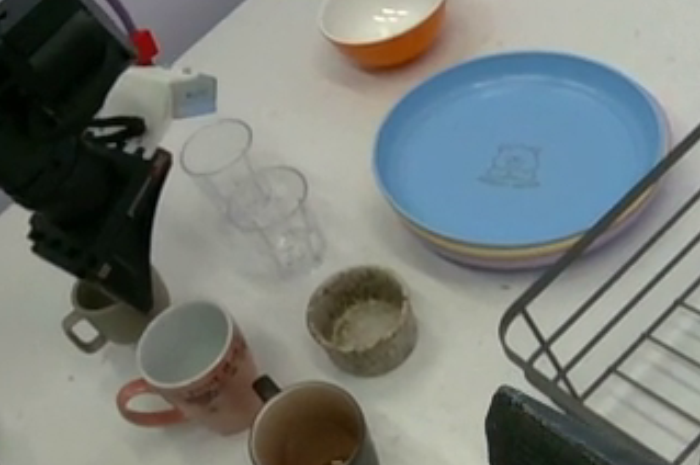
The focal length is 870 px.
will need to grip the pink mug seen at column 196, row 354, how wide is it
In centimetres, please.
7.9 centimetres
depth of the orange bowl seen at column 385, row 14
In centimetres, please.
79.5 centimetres
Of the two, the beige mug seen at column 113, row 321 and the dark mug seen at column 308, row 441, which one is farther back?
the beige mug
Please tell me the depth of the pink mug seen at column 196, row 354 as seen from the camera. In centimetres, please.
57.3 centimetres
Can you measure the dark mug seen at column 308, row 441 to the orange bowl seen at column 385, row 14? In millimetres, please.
444 millimetres
